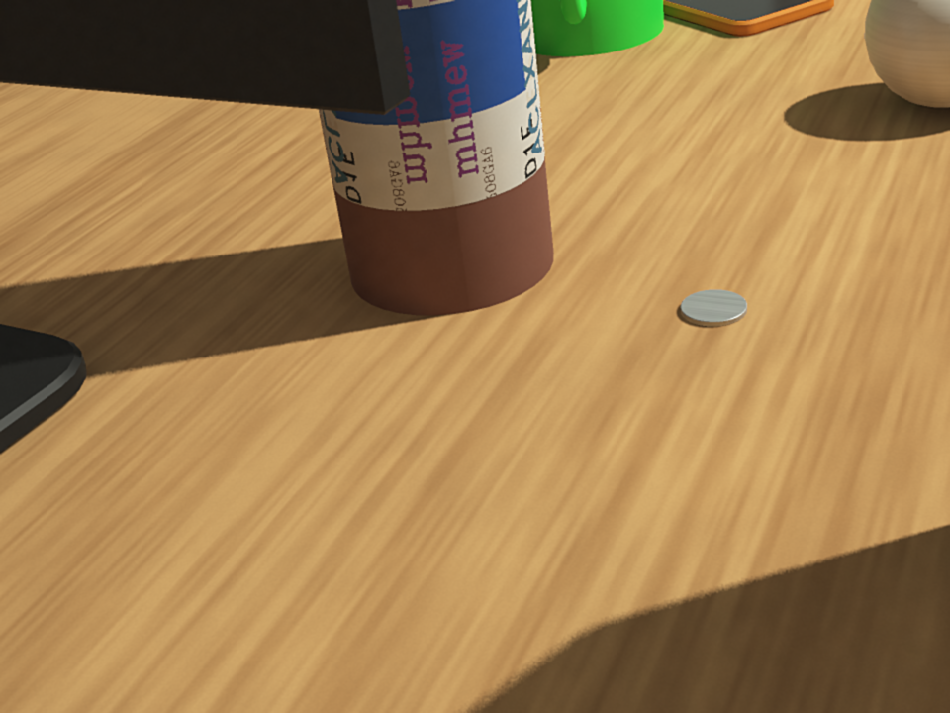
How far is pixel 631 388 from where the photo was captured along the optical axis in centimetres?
38.3

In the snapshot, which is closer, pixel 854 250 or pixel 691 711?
pixel 691 711

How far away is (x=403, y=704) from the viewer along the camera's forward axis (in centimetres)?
28.3

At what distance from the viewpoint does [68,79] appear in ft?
0.79

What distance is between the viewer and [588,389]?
1.263ft

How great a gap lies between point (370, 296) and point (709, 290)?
0.12 m

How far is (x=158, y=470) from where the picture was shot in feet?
1.23

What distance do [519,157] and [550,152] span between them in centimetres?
13.3

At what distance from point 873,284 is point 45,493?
27.2 centimetres

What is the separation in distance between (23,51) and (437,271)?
7.96 inches

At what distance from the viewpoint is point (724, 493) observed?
33.4 cm

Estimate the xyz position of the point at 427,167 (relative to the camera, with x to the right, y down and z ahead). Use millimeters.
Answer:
(-15, -61, 408)

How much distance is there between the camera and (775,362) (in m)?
0.39

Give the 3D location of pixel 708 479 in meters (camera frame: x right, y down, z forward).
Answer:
(0.063, 0.033, 0.340)

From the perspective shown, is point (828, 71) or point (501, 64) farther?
point (828, 71)

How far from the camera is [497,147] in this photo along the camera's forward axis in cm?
41.2
